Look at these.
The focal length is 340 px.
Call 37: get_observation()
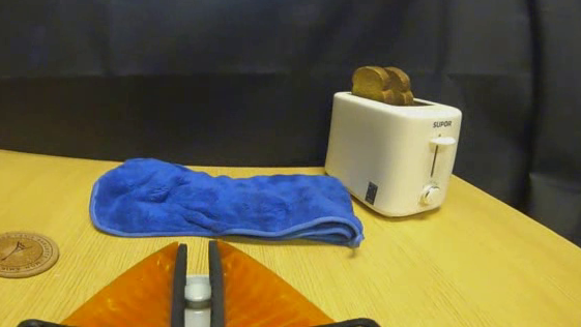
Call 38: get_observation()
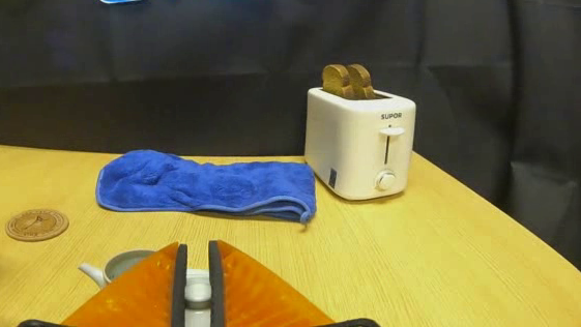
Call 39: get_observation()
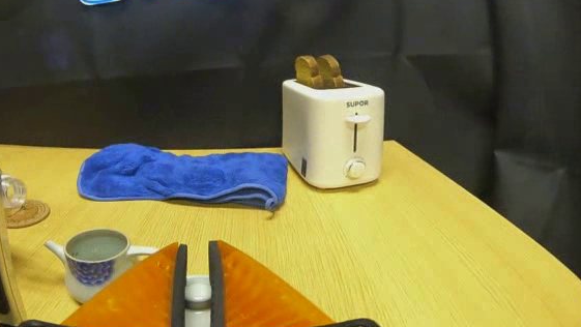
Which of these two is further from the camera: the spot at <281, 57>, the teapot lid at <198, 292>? The spot at <281, 57> sits farther back.
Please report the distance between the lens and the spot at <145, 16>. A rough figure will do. I'd say 535 mm.
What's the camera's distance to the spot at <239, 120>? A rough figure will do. Maybe 656 mm.
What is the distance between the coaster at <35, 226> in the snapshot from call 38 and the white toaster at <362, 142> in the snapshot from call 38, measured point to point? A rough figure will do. Approximately 460 mm.
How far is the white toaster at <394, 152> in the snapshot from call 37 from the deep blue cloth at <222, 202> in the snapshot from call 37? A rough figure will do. About 224 mm apart.
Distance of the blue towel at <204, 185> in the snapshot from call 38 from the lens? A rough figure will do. Estimated at 475 mm.
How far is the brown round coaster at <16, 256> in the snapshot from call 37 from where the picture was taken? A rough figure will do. Approximately 239 mm.
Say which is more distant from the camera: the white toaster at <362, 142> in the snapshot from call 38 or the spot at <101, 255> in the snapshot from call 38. The farther one is the white toaster at <362, 142> in the snapshot from call 38.
